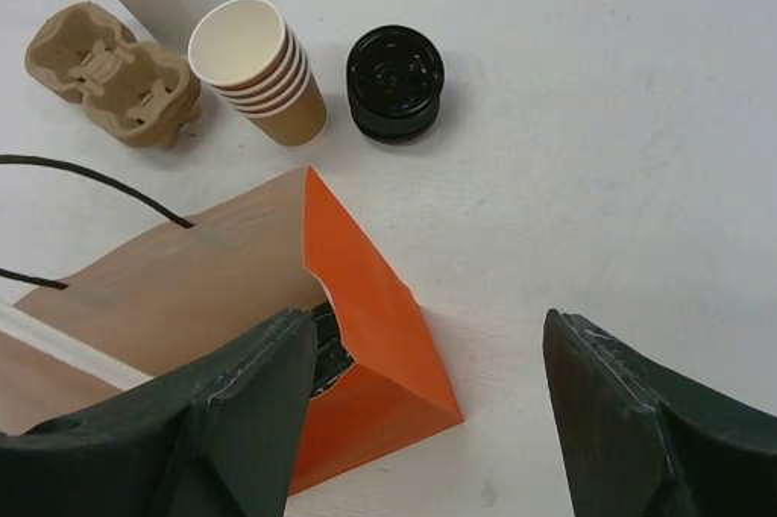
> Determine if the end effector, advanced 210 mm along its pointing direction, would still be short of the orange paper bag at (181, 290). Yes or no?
no
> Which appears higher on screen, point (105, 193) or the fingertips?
point (105, 193)
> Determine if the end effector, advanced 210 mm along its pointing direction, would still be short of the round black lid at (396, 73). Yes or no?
yes
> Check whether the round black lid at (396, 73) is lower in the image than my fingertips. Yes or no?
no
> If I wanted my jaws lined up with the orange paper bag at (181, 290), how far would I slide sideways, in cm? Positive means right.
-14.2
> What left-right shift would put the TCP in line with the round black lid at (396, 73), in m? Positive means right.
-0.027
